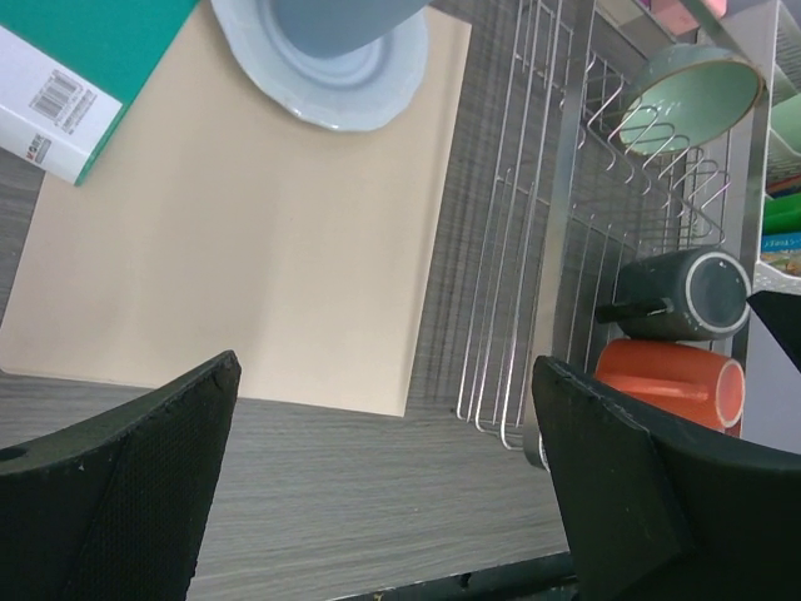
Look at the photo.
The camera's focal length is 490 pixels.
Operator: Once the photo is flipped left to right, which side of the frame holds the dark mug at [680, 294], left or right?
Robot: left
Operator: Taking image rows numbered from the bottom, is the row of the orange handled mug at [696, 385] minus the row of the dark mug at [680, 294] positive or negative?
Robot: negative
